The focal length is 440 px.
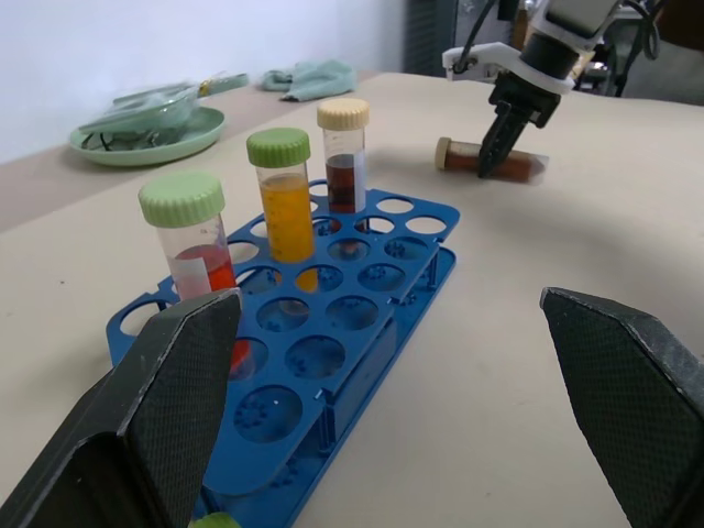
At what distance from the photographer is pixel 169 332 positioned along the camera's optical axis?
71 millimetres

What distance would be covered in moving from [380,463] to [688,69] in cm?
89.0

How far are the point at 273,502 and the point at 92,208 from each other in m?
0.374

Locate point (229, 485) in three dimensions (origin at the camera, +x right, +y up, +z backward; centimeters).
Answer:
(-4.2, -7.6, -14.9)

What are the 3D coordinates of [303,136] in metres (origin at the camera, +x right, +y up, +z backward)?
(-0.026, 0.071, -0.234)

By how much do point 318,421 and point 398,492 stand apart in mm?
47

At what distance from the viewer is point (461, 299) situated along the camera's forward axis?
11.55 inches

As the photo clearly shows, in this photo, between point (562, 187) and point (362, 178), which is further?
point (562, 187)

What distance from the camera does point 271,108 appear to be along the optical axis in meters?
0.713

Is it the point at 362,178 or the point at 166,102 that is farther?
the point at 166,102

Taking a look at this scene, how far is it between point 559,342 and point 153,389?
79 mm

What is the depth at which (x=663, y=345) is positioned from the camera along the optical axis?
67 mm

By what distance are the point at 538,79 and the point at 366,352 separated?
0.316 metres

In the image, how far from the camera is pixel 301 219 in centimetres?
25.2

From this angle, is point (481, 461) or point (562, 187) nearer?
point (481, 461)

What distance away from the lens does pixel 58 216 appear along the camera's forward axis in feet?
1.376

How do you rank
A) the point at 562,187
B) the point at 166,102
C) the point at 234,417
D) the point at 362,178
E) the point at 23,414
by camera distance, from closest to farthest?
the point at 234,417
the point at 23,414
the point at 362,178
the point at 562,187
the point at 166,102

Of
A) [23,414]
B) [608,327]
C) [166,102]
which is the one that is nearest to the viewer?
[608,327]

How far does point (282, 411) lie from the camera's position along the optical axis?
181 mm

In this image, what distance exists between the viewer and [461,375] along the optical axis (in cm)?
24.0

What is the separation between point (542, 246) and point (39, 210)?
1.572ft

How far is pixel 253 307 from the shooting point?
0.228 meters

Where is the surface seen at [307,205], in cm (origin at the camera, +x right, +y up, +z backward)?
(-2.6, 3.6, -25.3)
